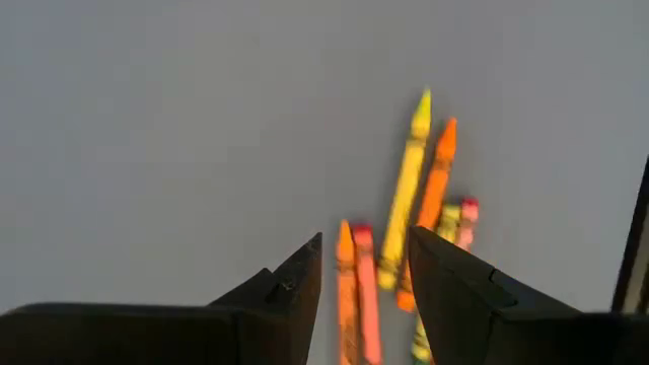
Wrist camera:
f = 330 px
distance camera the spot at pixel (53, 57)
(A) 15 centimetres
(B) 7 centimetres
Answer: (A) 15 centimetres
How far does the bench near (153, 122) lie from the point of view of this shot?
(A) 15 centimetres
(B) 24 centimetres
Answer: (A) 15 centimetres
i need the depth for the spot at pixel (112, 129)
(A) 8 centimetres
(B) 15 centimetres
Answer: (B) 15 centimetres
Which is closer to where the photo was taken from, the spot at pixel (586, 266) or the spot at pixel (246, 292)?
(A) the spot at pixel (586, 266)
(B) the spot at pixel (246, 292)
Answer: (B) the spot at pixel (246, 292)
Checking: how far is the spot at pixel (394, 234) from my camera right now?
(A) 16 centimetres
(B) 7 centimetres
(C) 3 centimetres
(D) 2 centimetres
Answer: (A) 16 centimetres
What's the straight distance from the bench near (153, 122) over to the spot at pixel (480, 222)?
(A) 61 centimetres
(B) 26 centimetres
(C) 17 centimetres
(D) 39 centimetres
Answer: (C) 17 centimetres
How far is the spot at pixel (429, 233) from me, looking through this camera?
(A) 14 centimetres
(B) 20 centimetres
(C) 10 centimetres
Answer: (C) 10 centimetres
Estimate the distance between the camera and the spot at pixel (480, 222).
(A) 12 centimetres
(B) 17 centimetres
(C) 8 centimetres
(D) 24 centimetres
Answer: (B) 17 centimetres
